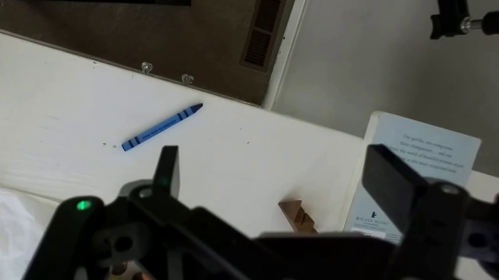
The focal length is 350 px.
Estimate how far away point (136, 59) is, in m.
1.329
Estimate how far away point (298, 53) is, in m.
1.413
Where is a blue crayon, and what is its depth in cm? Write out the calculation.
Location: (161, 127)
Opposite edges: (122, 148), (202, 104)
Span in pixels = √((202 − 122)² + (148 − 104)²) = 91 px
Actual span ≈ 8.6 cm
Distance from the camera = focal length × actual span ÷ span in pixels = 350 × 8.6 ÷ 91 = 33.1 cm
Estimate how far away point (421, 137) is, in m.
0.422
